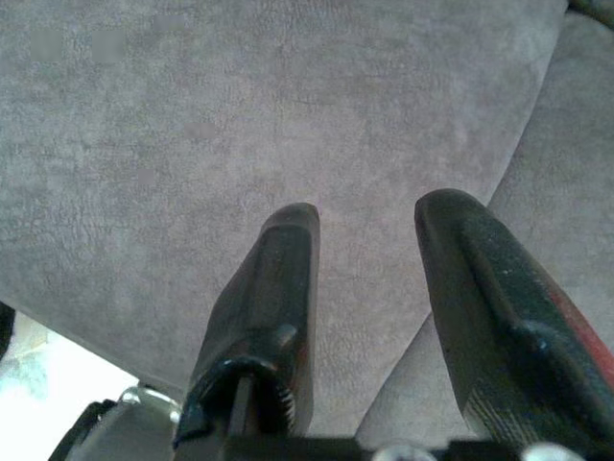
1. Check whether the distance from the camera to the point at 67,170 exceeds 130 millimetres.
yes
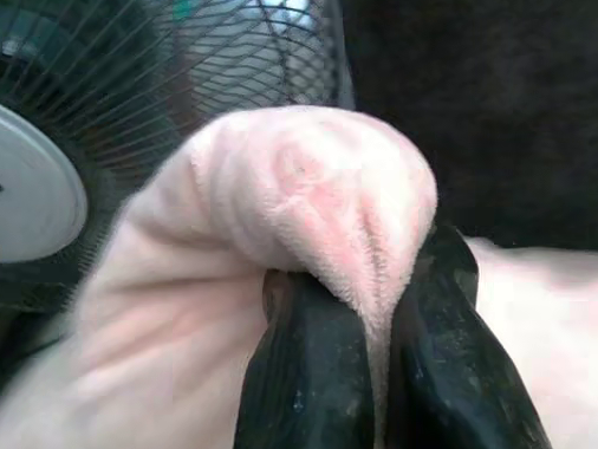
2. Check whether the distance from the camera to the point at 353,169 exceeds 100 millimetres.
no
